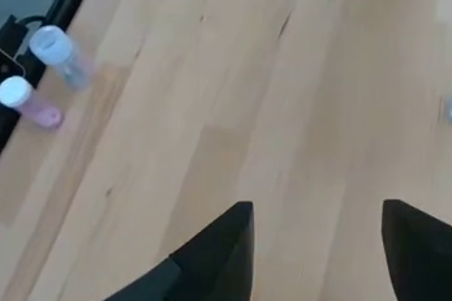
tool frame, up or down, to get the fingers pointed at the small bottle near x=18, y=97 Down.
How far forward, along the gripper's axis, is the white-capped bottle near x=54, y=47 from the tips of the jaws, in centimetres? 28.8 cm.
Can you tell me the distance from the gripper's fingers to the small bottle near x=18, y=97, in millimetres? 348 mm.
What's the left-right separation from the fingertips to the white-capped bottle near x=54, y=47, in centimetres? 21.6 cm left.
